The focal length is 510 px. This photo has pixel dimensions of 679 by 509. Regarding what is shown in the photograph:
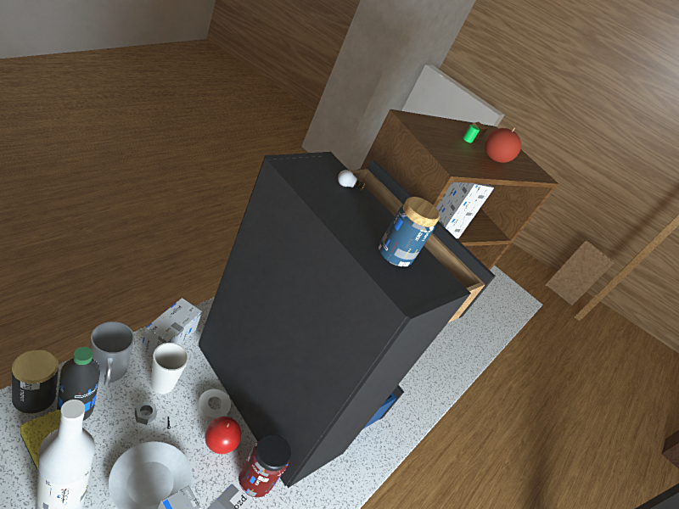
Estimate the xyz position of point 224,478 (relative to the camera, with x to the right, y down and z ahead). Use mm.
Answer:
(-232, 451, 1026)

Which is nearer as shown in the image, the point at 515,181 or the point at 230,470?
the point at 230,470

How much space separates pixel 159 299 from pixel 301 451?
4.276 feet

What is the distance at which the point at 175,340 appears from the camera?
116.1cm

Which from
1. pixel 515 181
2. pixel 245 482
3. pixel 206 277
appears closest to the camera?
pixel 245 482

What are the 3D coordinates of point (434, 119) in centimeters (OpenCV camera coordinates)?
(23.6, -33.8, 126.8)

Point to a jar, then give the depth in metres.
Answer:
(408, 232), 0.775 metres

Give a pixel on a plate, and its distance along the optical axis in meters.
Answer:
[148,475], 0.970 meters

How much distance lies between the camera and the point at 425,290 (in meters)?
0.803

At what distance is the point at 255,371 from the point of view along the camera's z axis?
1.065 meters

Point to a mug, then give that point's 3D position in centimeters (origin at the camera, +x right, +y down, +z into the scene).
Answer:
[112, 343], at (-49.6, 19.4, 111.1)

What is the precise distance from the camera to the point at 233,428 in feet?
3.407

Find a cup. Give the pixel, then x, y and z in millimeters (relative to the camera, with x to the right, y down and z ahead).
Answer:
[170,360], at (-371, 234, 1115)

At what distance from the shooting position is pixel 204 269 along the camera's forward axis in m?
2.318

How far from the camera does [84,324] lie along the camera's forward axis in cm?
187.6

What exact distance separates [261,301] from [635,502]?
2232 mm

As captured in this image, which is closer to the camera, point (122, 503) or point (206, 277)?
point (122, 503)

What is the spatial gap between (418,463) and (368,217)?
1.441m

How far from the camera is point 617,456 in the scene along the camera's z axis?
247.8 cm

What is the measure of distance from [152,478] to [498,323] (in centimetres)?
124.5

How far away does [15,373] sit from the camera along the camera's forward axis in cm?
90.7
